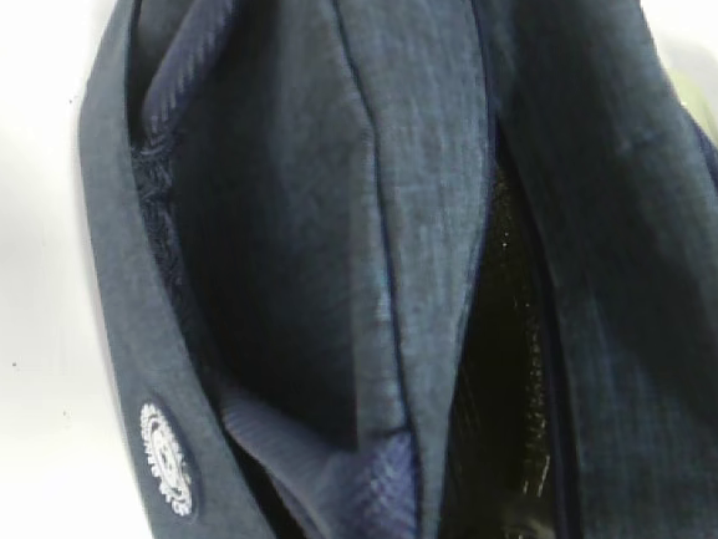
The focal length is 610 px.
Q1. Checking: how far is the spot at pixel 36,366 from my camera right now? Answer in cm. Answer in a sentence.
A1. I'd say 27.0 centimeters.

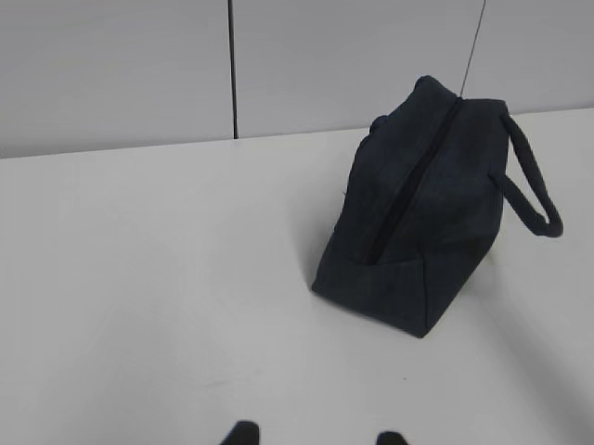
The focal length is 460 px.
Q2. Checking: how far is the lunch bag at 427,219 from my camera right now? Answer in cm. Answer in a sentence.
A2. I'd say 35.4 centimeters.

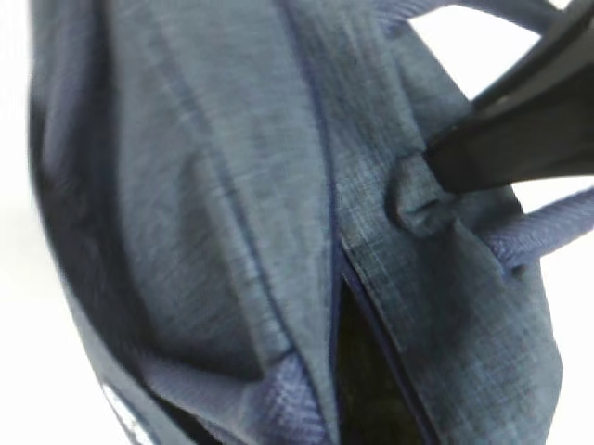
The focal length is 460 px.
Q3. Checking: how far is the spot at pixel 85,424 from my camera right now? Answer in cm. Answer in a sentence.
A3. I'd say 27.3 centimeters.

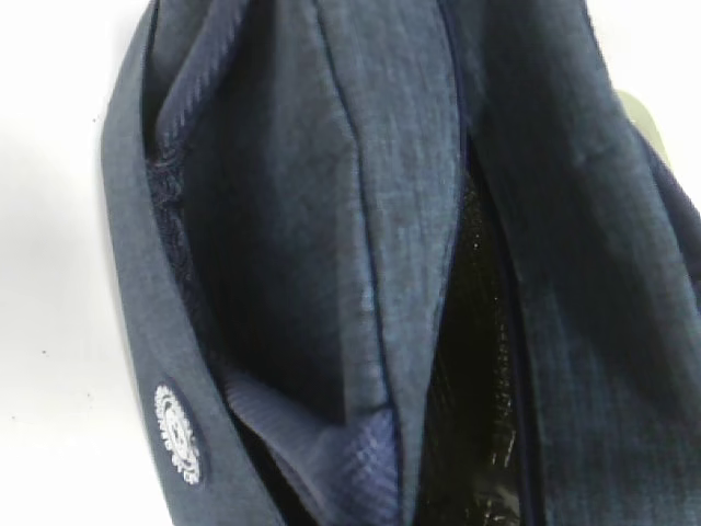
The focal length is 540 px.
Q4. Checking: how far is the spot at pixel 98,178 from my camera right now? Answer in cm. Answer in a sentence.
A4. I'd say 28.7 centimeters.

